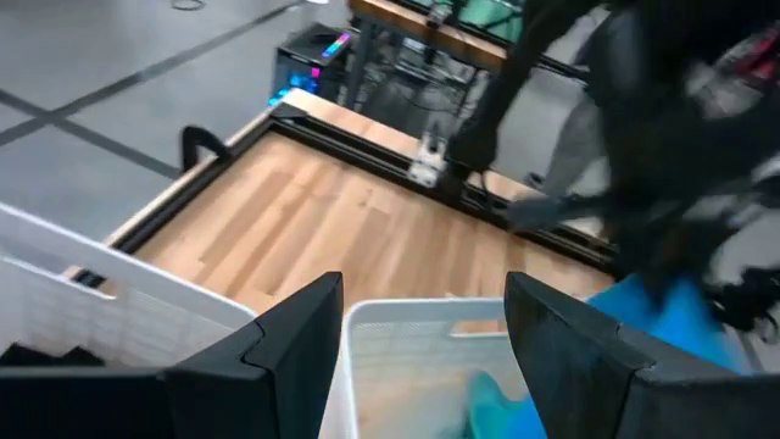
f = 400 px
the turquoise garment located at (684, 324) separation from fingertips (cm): 20.9
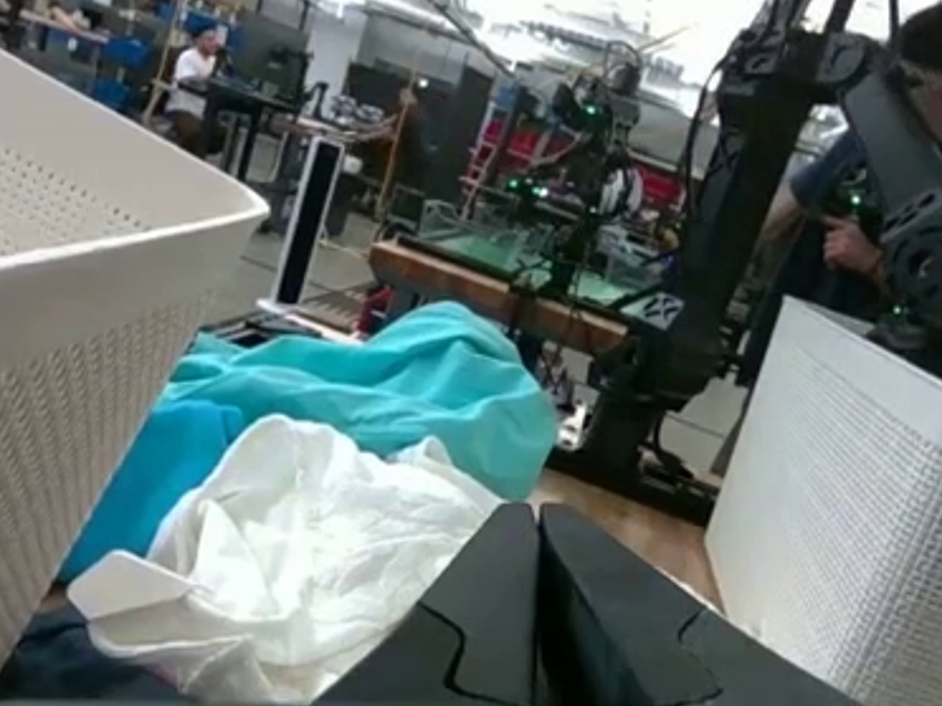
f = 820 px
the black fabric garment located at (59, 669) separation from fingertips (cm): 23.5
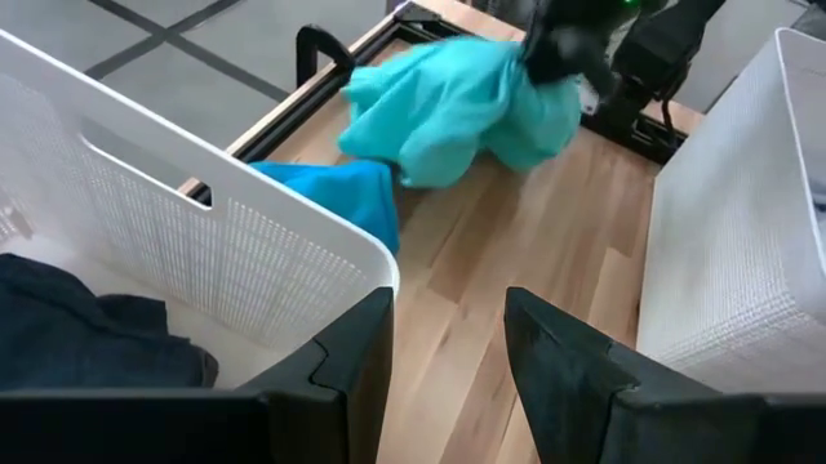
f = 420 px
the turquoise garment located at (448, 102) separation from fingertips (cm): 34.9
